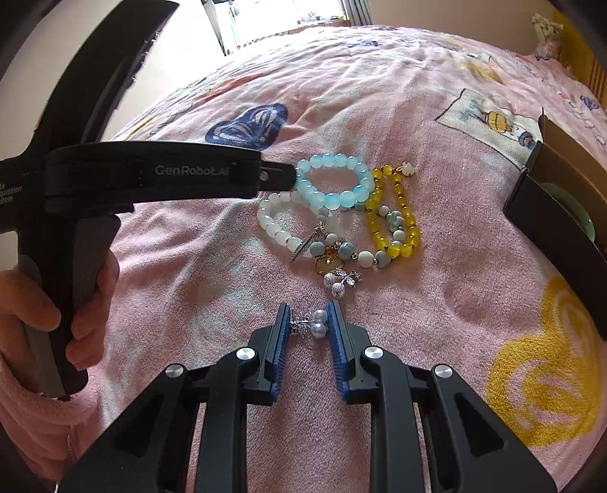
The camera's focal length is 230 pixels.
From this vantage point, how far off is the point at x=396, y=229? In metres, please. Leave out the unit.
0.142
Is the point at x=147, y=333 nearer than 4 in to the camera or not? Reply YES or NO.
NO
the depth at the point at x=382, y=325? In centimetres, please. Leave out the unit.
11.3
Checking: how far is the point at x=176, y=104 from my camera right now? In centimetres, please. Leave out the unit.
46.5
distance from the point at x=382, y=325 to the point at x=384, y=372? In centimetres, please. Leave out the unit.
5.0
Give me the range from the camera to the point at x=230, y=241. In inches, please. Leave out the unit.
6.4
